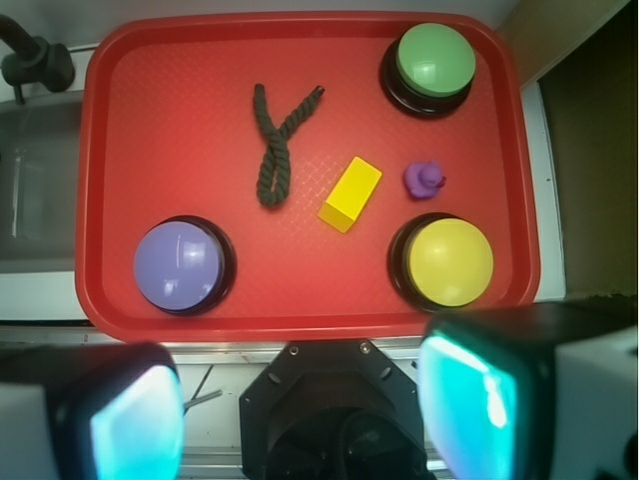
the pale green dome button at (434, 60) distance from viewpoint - 28.9cm.
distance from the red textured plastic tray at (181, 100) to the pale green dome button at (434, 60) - 24.2cm.
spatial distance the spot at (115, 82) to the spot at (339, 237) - 27.1cm.
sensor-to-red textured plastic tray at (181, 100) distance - 31.6cm.
